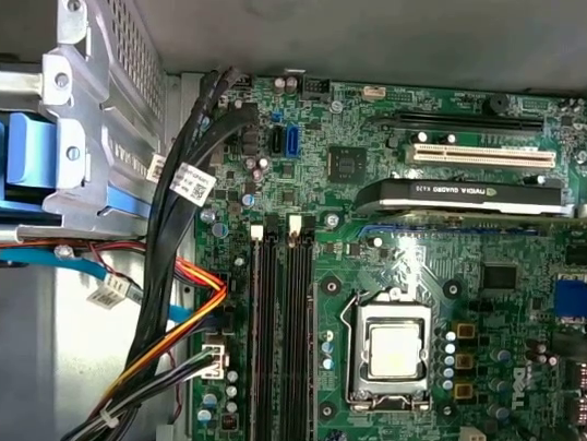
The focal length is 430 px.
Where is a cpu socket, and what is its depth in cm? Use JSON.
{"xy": [387, 326], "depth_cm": 25.4}
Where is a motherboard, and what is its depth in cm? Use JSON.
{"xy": [391, 231], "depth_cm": 25.7}
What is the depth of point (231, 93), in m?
0.245
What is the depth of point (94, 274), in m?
0.211
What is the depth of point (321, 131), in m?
0.250
